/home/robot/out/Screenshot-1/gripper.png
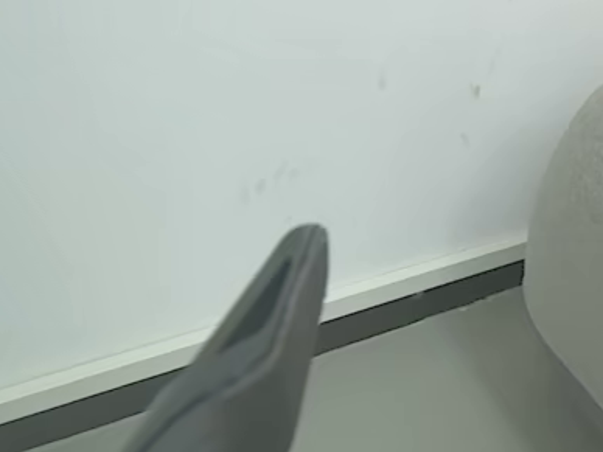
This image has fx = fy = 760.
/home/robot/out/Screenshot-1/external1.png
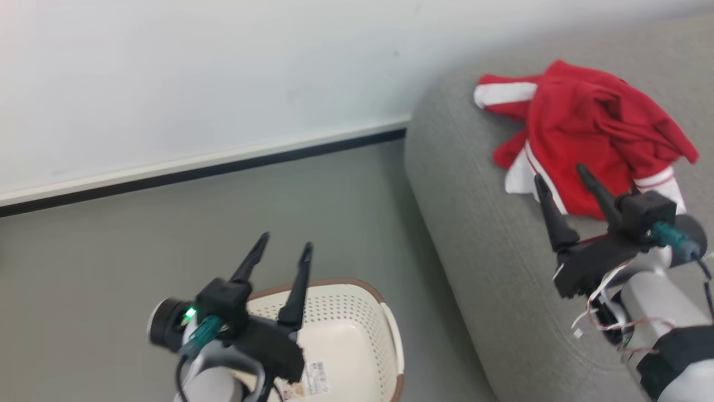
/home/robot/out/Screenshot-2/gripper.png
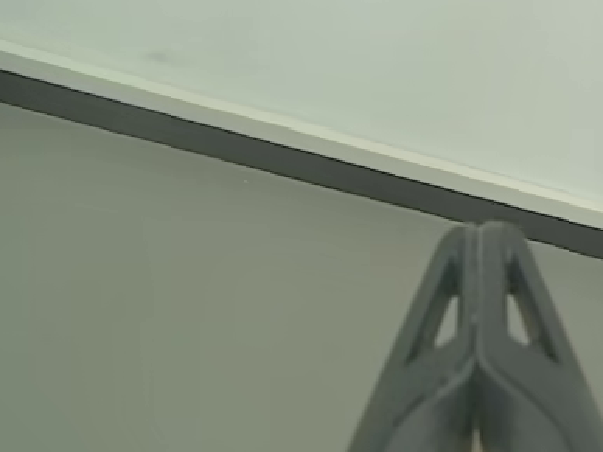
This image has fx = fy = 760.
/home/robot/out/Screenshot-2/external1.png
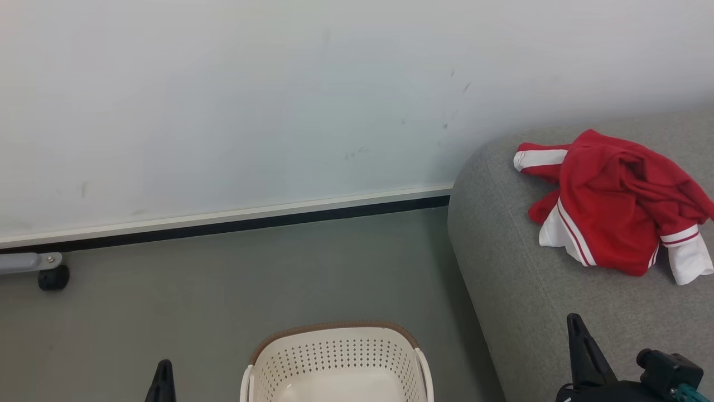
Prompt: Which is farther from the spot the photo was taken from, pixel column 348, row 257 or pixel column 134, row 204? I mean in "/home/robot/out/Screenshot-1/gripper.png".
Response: Pixel column 348, row 257.

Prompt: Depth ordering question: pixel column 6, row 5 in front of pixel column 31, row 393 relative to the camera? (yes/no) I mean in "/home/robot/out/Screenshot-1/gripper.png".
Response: yes

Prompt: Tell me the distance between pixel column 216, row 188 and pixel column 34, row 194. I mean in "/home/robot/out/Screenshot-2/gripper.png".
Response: Roughly 165 mm in a straight line.

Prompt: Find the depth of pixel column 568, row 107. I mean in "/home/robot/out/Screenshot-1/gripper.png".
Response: About 719 mm from the camera.

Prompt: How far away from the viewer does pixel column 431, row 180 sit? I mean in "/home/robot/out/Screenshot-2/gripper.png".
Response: Estimated at 788 mm.

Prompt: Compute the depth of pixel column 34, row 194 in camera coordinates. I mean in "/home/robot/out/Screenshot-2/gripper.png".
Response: Estimated at 776 mm.

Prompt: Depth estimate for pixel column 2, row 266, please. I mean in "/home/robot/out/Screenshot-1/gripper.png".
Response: Pixel column 2, row 266 sits about 620 mm away.

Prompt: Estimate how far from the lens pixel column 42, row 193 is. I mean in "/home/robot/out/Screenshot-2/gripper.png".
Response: Roughly 779 mm.

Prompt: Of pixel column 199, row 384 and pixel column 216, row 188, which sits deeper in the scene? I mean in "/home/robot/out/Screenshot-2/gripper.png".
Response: My answer is pixel column 216, row 188.

